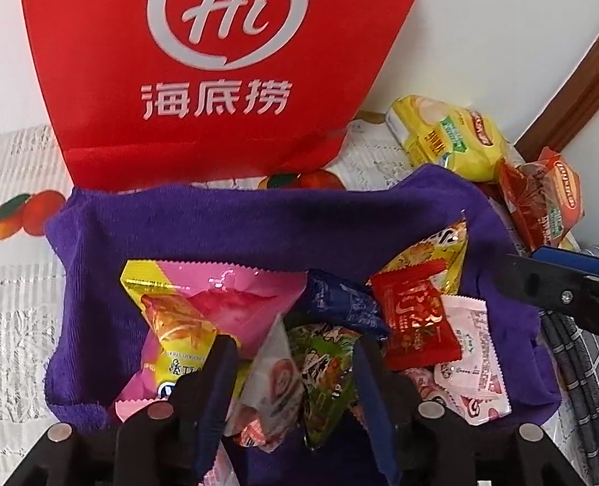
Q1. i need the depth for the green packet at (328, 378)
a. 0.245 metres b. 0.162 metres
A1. b

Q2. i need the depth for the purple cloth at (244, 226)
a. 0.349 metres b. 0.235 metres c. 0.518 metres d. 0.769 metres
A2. b

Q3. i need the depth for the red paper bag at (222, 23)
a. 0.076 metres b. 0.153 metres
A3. b

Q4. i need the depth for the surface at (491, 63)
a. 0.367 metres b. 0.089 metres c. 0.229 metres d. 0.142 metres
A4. a

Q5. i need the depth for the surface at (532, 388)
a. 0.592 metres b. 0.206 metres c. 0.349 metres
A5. b

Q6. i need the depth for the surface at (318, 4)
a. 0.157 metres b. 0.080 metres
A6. a

